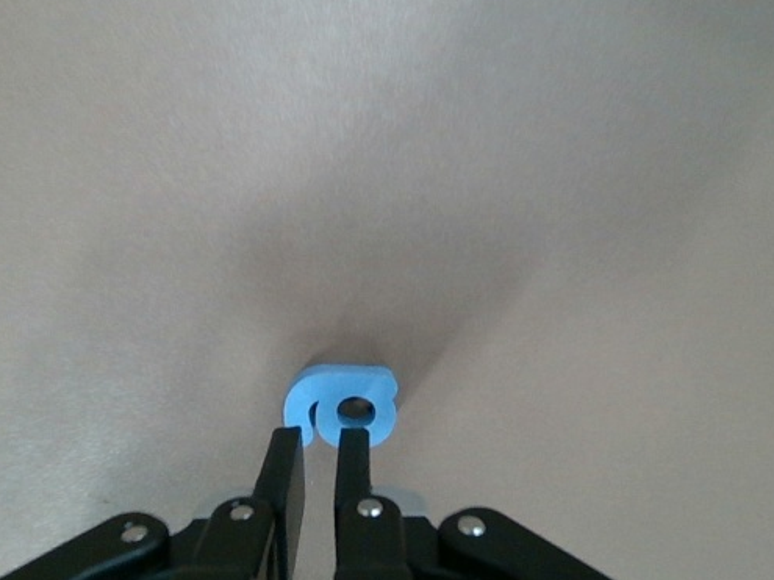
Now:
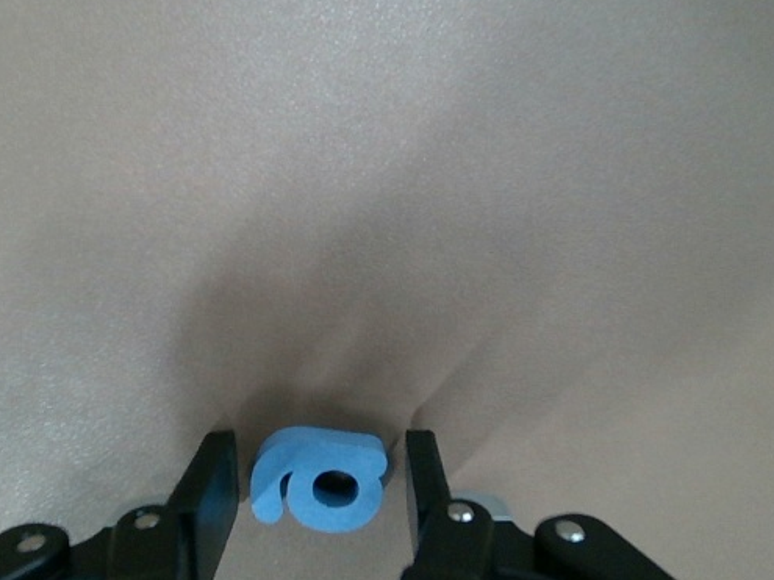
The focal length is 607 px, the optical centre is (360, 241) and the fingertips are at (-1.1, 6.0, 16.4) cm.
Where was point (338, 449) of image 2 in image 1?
[355, 379]
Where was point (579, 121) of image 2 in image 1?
[532, 81]
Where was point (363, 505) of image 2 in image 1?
[380, 425]
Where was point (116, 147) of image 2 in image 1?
[145, 145]
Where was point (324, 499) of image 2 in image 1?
[347, 421]
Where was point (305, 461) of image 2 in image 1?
[328, 391]
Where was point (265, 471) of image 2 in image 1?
[295, 402]
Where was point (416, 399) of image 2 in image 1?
[419, 332]
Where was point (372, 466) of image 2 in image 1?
[386, 391]
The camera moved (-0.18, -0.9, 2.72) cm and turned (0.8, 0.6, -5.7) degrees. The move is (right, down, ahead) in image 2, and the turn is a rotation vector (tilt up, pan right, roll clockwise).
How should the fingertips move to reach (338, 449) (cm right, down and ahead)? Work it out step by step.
Match in image 1: (355, 379)
Lens distortion: small
With the camera's turn undone = (355, 379) rotated by (-0.8, -0.6, 5.7) degrees = (334, 386)
Disparity in y = 386 - 449 = -63 px
Pixels from centre = 386 - 241 = 145 px
Depth = (focal length * move down - pixels from centre * move ahead) / disparity = (607 * (-0.9) - 145 * 2.72) / (-63) = (-546.3 - 394.4) / (-63) = -940.7 / (-63) = 14.9 cm
Right of the camera = (x - centre x) * depth / focal length = (338 - 360) * 14.9 / 607 = -0.5 cm
Down from the camera = (y - centre y) * depth / focal length = (449 - 241) * 14.9 / 607 = 5.1 cm
Offset = (right, down, depth) - fingertips = (-0.5, 5.1, 14.9) - (-1.1, 6.0, 16.4) = (0.6, -0.9, -1.5) cm
Between the fingers? maybe
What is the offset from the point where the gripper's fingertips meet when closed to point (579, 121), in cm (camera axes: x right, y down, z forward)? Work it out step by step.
Match in image 1: (532, 81)
Lens distortion: small
With the camera's turn undone = (532, 81) rotated by (-0.8, -0.6, 5.7) degrees = (539, 108)
Disparity in x = 539 - 579 = -40 px
Pixels from centre = 539 - 360 = 179 px
Depth = (focal length * move right - pixels from centre * move ahead) / disparity = (607 * (-0.18) - 179 * 2.72) / (-40) = (-109.26 - 486.88) / (-40) = -596.14 / (-40) = 14.9 cm
Right of the camera = (x - centre x) * depth / focal length = (579 - 360) * 14.9 / 607 = 5.4 cm
Down from the camera = (y - centre y) * depth / focal length = (121 - 241) * 14.9 / 607 = -2.9 cm
Offset = (right, down, depth) - fingertips = (5.4, -2.9, 14.9) - (-1.1, 6.0, 16.4) = (6.5, -8.9, -1.5) cm
Between the fingers? no
